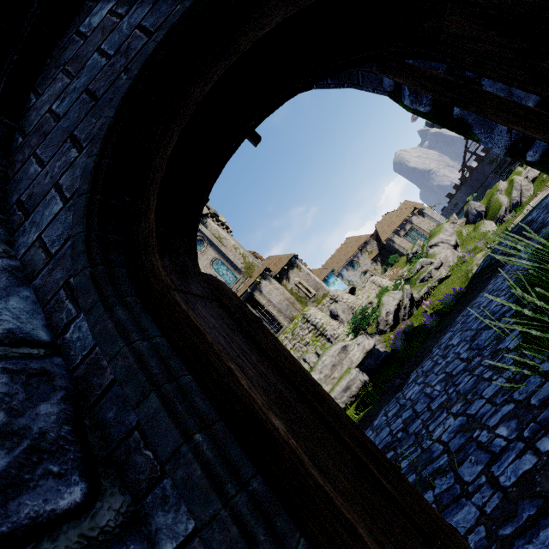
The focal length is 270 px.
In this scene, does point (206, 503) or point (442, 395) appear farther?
point (442, 395)

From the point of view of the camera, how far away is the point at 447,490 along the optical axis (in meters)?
2.65

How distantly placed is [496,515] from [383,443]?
3.57 meters

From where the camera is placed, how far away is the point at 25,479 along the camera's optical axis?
2.47 ft

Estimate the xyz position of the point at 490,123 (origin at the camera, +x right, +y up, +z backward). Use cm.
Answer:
(166, 117, -211)

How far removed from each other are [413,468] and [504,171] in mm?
41515

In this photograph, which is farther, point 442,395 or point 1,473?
point 442,395

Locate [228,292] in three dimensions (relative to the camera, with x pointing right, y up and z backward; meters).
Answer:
(-0.26, -0.11, -1.57)

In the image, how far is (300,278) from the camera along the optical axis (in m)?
29.5

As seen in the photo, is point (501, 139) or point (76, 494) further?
point (501, 139)

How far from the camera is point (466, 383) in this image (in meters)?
4.33

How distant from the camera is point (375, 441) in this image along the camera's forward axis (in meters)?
5.54

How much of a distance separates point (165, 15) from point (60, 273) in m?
1.50

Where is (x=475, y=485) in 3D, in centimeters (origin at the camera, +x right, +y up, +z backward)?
(175, -183, -239)

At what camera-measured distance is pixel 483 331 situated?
554cm

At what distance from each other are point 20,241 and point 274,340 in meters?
1.46

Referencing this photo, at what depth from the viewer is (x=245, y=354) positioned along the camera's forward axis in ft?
3.80

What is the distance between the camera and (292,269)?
98.4 ft

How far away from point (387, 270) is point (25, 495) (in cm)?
4558

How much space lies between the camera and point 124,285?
110 cm

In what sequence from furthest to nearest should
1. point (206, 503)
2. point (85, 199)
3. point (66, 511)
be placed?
1. point (85, 199)
2. point (66, 511)
3. point (206, 503)

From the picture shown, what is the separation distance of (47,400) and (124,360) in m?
0.37

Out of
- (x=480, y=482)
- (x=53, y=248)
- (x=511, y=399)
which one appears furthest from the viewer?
(x=511, y=399)
